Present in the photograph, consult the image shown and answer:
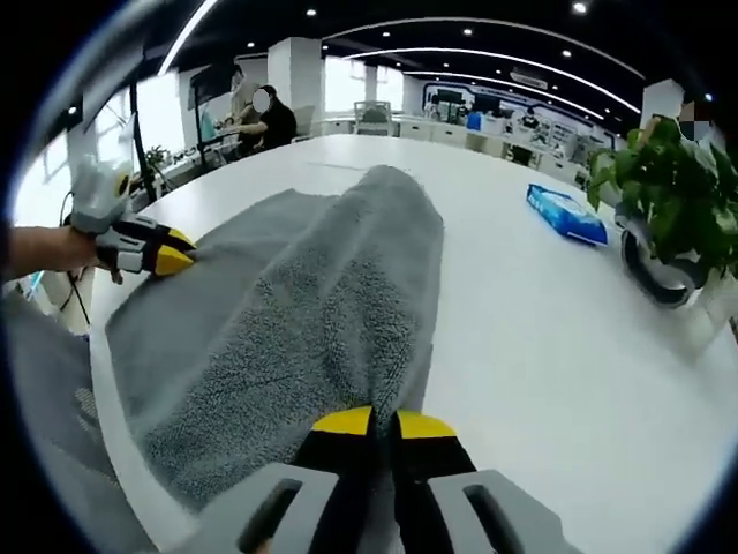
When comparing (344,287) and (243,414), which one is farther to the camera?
(344,287)

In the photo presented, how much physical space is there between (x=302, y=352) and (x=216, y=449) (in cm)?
7.6

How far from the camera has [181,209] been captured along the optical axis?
0.376 meters

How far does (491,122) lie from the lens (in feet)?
7.150

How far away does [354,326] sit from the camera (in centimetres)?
13.4

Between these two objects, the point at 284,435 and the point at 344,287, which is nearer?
the point at 284,435

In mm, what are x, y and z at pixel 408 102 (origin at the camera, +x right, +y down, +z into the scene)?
(701, -4506, 4399)

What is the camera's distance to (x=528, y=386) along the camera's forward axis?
0.129 m

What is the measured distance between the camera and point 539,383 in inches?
5.06

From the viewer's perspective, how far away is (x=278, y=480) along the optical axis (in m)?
0.049

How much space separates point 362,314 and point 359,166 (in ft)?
1.442

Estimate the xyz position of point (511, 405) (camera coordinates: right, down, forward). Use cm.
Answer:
(8.0, 6.8, 12.0)

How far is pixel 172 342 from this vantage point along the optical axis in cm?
13.2

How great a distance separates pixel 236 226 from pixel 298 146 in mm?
721

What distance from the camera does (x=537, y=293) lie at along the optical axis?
191mm

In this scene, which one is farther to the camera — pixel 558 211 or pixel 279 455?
pixel 558 211

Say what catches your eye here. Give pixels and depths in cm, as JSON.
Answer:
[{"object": "flat blue packet", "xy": [558, 214], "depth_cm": 28.8}]

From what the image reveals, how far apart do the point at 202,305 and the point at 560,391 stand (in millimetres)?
278
